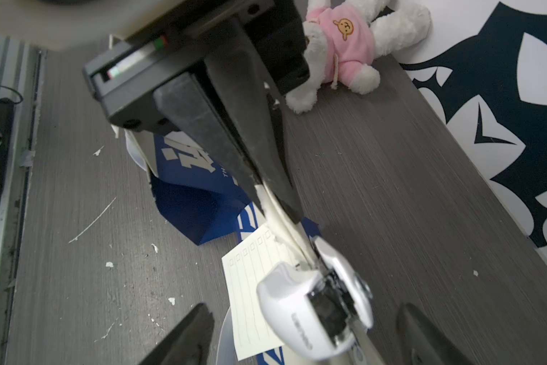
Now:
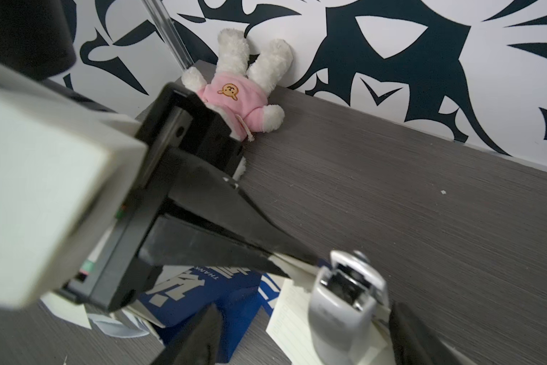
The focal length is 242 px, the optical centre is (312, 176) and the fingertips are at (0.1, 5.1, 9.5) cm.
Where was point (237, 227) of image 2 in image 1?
[246, 134]
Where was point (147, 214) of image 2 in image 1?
[179, 62]
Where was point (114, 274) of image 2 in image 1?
[128, 95]
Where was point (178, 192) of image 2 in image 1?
[213, 62]
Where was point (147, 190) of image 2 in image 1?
[192, 42]
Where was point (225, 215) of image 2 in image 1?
[241, 115]
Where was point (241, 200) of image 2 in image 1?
[265, 112]
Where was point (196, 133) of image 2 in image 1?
[267, 23]
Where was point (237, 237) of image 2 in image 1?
[241, 144]
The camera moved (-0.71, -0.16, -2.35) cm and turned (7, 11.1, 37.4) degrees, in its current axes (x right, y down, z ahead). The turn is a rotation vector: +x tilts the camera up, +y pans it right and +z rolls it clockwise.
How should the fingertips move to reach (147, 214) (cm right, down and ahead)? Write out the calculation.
Same point in image 1: (179, 62)
Lens distortion: small
With the camera's turn undone = (179, 62) rotated by (-7, -11.1, -37.4) degrees = (76, 211)
Parallax in x = 76 − 147 = -71 px
Pixels from centre = 76 − 312 = -236 px
Depth = (focal length × move right − pixels from centre × move ahead) ÷ parallax = (242 × (-0.71) − (-236) × (-2.35)) ÷ (-71) = (-171.82 − 554.6) ÷ (-71) = -726.42 ÷ (-71) = 10.2 cm
Right of the camera = (x − centre x) × depth ÷ focal length = (147 − 312) × 10.2 ÷ 242 = -7.0 cm
Down from the camera = (y − centre y) × depth ÷ focal length = (214 − 176) × 10.2 ÷ 242 = 1.6 cm
From the fingertips = (right, down, depth) − fingertips = (-7.0, 1.6, 10.2) − (0.1, 5.1, 9.5) = (-7.1, -3.5, 0.7) cm
Between the fingers? no
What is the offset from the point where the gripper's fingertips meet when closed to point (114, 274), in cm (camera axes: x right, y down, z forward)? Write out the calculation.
Same point in image 1: (128, 95)
Lens distortion: small
With the camera's turn undone = (128, 95) rotated by (-7, -11.1, -37.4) degrees = (38, 281)
Parallax in x = 38 − 114 = -76 px
Pixels from centre = 38 − 312 = -274 px
Depth = (focal length × move right − pixels from centre × move ahead) ÷ parallax = (242 × (-0.71) − (-274) × (-2.35)) ÷ (-76) = (-171.82 − 643.9) ÷ (-76) = -815.72 ÷ (-76) = 10.7 cm
Right of the camera ≈ -8.7 cm
Down from the camera ≈ 4.0 cm
From the fingertips = (right, down, depth) − fingertips = (-8.7, 4.0, 10.7) − (0.1, 5.1, 9.5) = (-8.8, -1.1, 1.2) cm
Between the fingers? no
